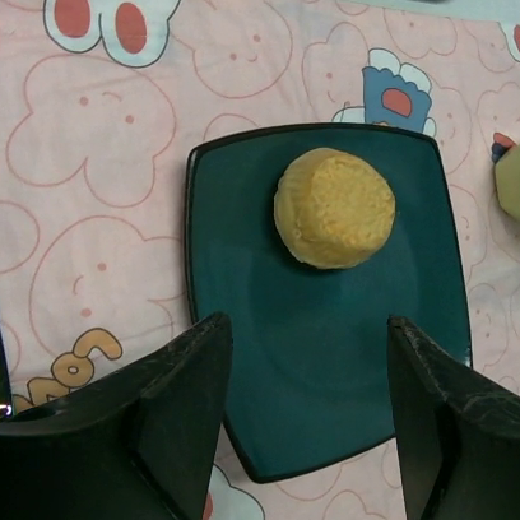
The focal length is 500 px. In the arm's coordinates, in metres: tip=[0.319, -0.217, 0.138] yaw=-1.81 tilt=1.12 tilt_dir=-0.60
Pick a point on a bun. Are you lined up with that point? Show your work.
Bun: at (334, 208)
Spot straight below the gripper: (175, 326)
Error right in the picture: about 0.060 m
Error up in the picture: about 0.057 m
Picture right, in the arm's axes = (cos(yaw), sin(yaw)) = (cos(-1.81), sin(-1.81)) = (-0.237, -0.972)
Picture up, in the arm's axes = (-sin(yaw), cos(yaw)) = (0.972, -0.237)
Move = error right * picture right + error up * picture up = 0.060 * (-0.237, -0.972) + 0.057 * (0.972, -0.237) = (0.041, -0.072) m
Target = tip + move = (0.319, -0.217) + (0.041, -0.072) = (0.360, -0.289) m
Distance to move = sqrt(0.041^2 + (-0.072)^2) = 0.083 m
Lined up (within 0.02 m)? 0.083 >= 0.02, so no
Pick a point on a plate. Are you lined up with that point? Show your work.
Plate: at (310, 380)
Spot straight below the gripper: (175, 326)
Error right in the picture: about 0.070 m
Error up in the picture: about -0.029 m
Picture right, in the arm's axes = (cos(yaw), sin(yaw)) = (cos(-1.81), sin(-1.81)) = (-0.237, -0.972)
Picture up, in the arm's axes = (-sin(yaw), cos(yaw)) = (0.972, -0.237)
Move = error right * picture right + error up * picture up = 0.070 * (-0.237, -0.972) + (-0.029) * (0.972, -0.237) = (-0.045, -0.061) m
Target = tip + move = (0.319, -0.217) + (-0.045, -0.061) = (0.274, -0.278) m
Distance to move = sqrt((-0.045)^2 + (-0.061)^2) = 0.076 m
Lined up (within 0.02 m)? 0.076 >= 0.02, so no
